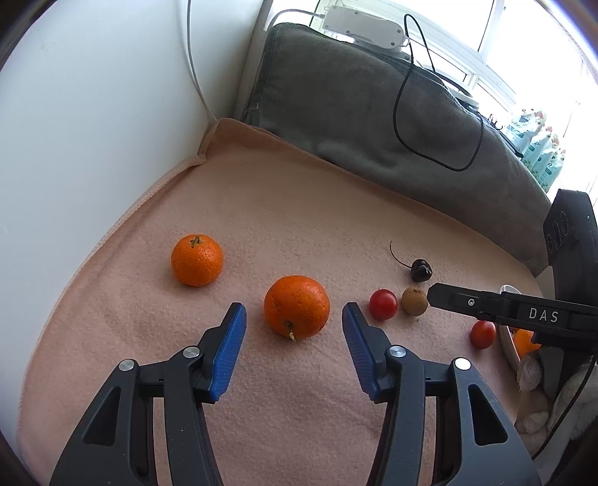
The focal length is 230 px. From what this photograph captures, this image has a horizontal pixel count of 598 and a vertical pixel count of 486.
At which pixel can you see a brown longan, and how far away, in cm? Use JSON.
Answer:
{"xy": [414, 301], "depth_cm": 18.0}

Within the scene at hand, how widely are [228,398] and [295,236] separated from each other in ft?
0.487

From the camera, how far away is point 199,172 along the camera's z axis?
23.6 centimetres

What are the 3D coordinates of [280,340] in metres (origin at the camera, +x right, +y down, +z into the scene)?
(-0.009, 0.059, 0.140)

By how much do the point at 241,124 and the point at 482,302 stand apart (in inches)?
12.11

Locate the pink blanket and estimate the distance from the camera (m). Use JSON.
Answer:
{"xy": [280, 209], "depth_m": 0.232}

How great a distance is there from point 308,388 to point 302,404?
0.036 ft

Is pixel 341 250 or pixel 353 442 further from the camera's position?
pixel 341 250

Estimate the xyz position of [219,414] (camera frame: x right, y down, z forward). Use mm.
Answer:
(-41, 90, 96)

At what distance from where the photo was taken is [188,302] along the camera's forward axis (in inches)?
5.40

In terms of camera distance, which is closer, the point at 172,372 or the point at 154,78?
the point at 172,372

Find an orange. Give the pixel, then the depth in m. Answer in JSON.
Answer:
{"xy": [297, 308], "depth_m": 0.130}

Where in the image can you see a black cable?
(394, 118)

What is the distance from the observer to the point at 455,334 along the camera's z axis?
7.19 inches

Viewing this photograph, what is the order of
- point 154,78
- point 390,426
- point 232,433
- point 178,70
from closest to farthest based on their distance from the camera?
point 390,426 → point 232,433 → point 154,78 → point 178,70

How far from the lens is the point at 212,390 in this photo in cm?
6.3

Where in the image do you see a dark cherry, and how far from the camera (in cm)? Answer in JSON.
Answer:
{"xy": [421, 270], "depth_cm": 21.2}

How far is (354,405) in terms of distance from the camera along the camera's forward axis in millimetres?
119

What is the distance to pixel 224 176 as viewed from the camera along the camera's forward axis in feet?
0.799

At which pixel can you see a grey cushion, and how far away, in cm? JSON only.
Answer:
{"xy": [354, 112], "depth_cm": 26.7}

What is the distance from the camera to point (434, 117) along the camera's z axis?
233mm

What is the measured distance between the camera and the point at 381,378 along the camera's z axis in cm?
6.8

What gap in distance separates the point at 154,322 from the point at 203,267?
49 millimetres
